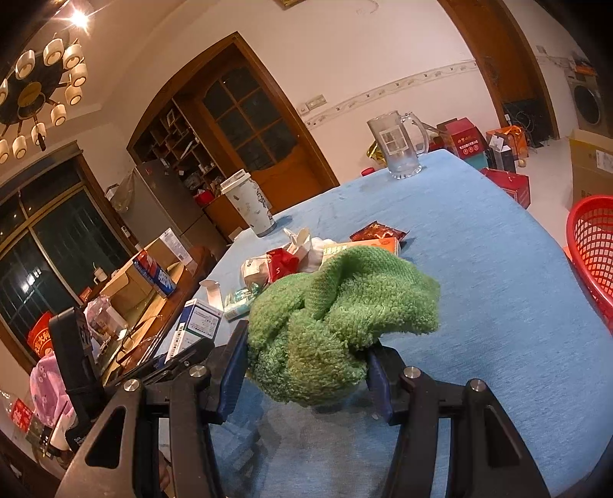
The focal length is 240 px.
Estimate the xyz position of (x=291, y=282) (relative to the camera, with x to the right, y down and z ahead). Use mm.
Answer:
(-5, 8, 113)

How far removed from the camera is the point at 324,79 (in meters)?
1.563

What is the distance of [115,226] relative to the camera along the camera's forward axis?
75.15 inches

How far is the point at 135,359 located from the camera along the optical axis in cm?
42.8

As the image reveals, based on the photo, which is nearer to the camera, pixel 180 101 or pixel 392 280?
pixel 392 280

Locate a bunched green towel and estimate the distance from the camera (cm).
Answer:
(337,310), 9.7 cm

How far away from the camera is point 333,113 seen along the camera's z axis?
1.755 m

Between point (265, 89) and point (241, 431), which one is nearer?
point (241, 431)

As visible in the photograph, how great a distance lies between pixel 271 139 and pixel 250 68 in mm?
857

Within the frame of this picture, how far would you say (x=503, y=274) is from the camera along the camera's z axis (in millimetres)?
171

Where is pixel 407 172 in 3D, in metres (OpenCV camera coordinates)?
(0.240, -0.211, 0.470)

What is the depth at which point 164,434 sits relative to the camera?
0.680 feet

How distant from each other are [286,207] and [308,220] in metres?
2.207

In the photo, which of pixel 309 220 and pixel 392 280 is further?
pixel 309 220

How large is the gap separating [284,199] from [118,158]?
89.16 inches

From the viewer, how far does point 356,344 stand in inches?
3.61

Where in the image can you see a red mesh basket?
(592, 245)

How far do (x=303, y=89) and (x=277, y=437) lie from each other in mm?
2260

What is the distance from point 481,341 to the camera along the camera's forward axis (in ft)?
0.470
